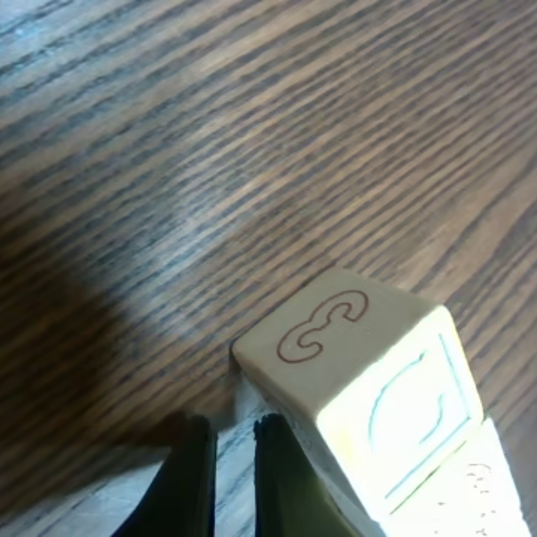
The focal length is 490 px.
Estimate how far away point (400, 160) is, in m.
0.107
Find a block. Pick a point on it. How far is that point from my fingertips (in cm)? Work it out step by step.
Where the fingertips would meet: at (225, 440), depth ≈ 9.5 cm
Block: at (352, 360), depth ≈ 7.9 cm
Ahead = object depth - fingertip depth = 7.9 - 9.5 = -1.6 cm
Right of the fingertips ≈ 2.1 cm
Down from the fingertips ≈ -1.9 cm
Distance = √(ahead² + right² + down²) = √((-1.6)² + 2.1² + (-1.9)²) = 3.3 cm
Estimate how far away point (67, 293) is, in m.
0.082
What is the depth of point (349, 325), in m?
0.086
